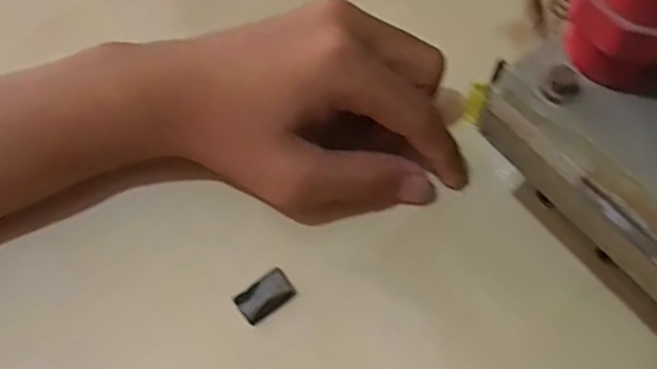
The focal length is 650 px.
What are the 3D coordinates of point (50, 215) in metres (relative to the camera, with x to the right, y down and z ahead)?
(-0.121, 0.014, 0.289)

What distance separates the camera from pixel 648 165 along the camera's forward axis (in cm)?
18.6

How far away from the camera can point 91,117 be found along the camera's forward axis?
10.67 inches

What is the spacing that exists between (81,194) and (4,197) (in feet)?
0.10

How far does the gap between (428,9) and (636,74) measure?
0.29 metres

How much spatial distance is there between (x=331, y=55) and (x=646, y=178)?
0.12 meters

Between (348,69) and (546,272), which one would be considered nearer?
(348,69)

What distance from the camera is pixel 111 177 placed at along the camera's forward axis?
0.29 meters

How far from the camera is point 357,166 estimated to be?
269 mm

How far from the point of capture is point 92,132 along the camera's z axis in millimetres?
274

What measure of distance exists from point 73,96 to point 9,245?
0.245 feet

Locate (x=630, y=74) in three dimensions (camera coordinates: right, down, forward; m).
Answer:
(0.089, -0.032, 0.187)

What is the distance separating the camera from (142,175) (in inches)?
11.42

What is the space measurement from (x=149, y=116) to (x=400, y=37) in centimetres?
10.8

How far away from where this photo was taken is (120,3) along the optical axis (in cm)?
35.9

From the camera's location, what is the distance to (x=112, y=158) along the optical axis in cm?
28.3

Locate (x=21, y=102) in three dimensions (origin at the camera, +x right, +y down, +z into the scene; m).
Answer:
(-0.122, -0.032, 0.265)

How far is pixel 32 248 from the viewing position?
11.52 inches

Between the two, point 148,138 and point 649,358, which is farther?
point 148,138

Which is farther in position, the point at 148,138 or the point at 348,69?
the point at 148,138

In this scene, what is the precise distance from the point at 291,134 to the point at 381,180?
45mm
